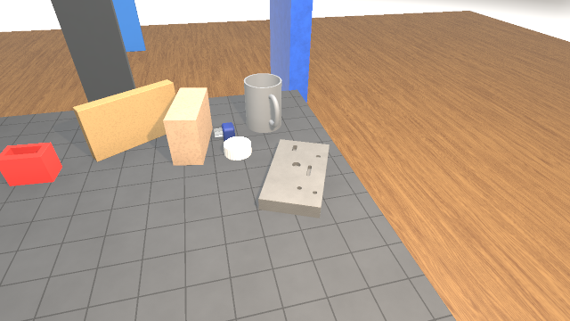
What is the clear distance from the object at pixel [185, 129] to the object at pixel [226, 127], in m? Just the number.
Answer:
0.010
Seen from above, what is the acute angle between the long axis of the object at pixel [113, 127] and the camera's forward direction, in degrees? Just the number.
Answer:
44
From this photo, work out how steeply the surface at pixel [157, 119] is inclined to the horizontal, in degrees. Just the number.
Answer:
90
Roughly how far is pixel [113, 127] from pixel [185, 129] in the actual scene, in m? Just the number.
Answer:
0.153
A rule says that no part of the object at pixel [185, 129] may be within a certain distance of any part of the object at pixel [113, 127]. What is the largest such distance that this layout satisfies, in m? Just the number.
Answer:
0.013
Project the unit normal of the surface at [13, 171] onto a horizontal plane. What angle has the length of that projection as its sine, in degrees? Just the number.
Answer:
90
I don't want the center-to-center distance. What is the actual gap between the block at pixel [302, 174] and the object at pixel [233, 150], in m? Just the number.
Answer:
0.052
